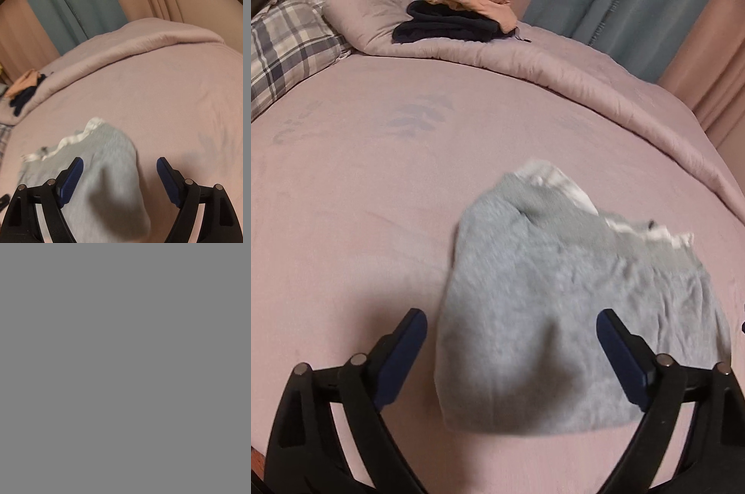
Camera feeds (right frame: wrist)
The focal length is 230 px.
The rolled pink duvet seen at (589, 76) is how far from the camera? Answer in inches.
16.9in.

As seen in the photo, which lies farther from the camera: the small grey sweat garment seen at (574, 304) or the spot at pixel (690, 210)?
The spot at pixel (690, 210).

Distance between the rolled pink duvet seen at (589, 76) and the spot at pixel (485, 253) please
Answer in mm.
541mm.

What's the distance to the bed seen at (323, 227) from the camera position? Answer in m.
0.177m.

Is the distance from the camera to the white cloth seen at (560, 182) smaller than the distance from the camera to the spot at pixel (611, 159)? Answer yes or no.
Yes.

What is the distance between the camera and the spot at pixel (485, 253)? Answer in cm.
18.3cm.

